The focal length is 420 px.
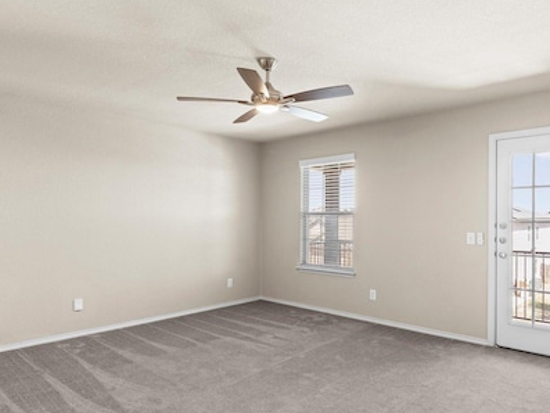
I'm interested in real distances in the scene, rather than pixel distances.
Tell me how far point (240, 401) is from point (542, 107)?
12.2 feet

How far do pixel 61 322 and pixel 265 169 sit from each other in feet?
11.5

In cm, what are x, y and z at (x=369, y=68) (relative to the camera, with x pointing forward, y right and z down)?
(336, 76, -110)

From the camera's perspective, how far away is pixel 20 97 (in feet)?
13.8

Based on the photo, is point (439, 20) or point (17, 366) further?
point (17, 366)

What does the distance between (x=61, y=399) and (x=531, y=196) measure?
4.32 m

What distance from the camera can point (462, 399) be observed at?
113 inches

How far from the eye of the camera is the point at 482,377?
3.28 metres

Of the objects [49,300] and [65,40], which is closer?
[65,40]

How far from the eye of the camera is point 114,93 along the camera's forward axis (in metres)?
4.07

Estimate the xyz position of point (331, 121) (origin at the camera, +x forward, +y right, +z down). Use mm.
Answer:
(5109, 697, -1034)

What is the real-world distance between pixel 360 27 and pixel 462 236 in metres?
2.68

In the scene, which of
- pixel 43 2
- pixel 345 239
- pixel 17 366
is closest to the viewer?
pixel 43 2

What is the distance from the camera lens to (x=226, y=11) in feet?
8.12

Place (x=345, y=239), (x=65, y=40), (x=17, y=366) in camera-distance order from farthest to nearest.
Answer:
(x=345, y=239)
(x=17, y=366)
(x=65, y=40)

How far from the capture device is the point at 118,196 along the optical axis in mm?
4908

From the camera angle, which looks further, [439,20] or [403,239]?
[403,239]

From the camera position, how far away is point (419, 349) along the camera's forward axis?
398 centimetres

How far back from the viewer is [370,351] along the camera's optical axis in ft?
12.9

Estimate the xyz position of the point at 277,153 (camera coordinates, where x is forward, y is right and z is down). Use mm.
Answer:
(6363, 46, -804)

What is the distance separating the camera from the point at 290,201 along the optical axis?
6.18 metres

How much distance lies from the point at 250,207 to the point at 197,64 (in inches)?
132

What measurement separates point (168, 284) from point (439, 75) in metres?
3.93
